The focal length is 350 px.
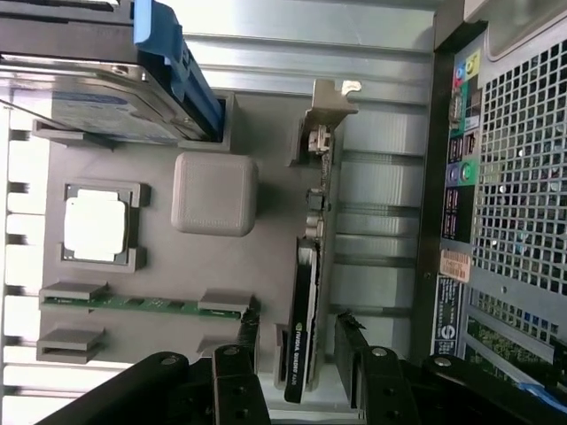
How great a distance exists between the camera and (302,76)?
0.265 meters

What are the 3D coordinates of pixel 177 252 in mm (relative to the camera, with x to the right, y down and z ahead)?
(-79, 27, 263)

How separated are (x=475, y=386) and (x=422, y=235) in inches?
7.10

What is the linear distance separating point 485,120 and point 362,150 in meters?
0.086

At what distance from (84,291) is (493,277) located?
260 millimetres

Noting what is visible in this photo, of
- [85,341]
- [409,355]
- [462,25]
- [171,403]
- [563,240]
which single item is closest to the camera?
[171,403]

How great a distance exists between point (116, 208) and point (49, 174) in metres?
0.065

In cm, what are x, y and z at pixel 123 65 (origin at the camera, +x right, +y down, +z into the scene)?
(-5.1, -4.8, 11.0)

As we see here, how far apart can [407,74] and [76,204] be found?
0.859ft

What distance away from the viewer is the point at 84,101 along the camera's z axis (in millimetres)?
151

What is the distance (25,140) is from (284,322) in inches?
9.61

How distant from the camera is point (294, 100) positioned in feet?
0.866

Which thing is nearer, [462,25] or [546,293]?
[546,293]

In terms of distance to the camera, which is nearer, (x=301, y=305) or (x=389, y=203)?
(x=301, y=305)

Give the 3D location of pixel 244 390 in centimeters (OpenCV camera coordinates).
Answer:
(-0.9, 4.1, 8.2)

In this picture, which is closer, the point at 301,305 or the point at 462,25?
the point at 301,305

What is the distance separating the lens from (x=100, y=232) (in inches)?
9.66

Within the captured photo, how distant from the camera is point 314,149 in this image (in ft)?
0.681

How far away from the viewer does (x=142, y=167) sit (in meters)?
0.258

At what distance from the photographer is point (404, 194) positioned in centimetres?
26.8

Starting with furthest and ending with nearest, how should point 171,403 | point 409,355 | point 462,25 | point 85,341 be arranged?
1. point 409,355
2. point 85,341
3. point 462,25
4. point 171,403

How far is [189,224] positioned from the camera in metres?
0.122

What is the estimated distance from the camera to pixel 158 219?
26.1 centimetres
